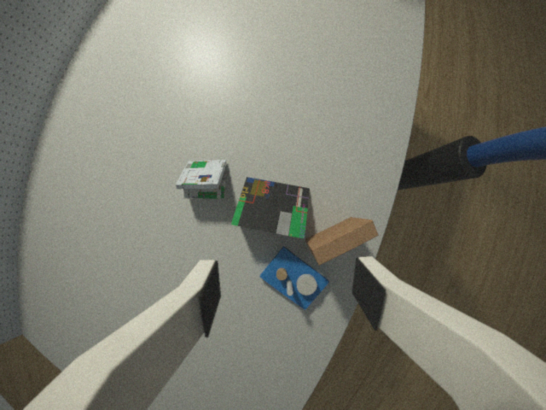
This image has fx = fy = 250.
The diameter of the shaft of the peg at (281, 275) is 17 mm.
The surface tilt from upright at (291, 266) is 89 deg.
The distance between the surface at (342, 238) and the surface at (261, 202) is 148 mm.
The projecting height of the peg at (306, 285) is 15 mm.
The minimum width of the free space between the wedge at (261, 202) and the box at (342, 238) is 10 mm.
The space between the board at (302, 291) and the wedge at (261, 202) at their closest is 25 mm.
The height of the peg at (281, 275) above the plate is 16 mm.
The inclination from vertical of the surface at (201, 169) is 42 deg.
